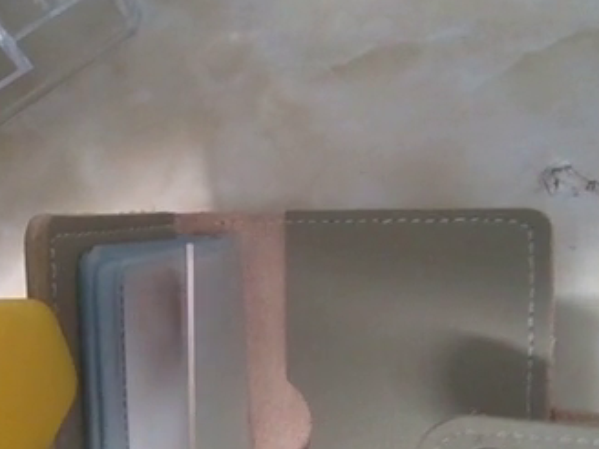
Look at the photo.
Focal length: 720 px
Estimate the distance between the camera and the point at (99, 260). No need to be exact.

The depth is 0.12 meters.

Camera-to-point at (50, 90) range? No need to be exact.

0.19 meters.

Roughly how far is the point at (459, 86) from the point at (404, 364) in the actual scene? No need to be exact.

Straight line: 0.07 meters.

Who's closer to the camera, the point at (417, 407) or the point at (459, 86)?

The point at (417, 407) is the nearer one.

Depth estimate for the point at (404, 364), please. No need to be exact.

About 0.14 meters from the camera.

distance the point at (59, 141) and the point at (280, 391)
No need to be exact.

Straight line: 0.10 meters.

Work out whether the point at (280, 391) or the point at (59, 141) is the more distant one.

My answer is the point at (59, 141).

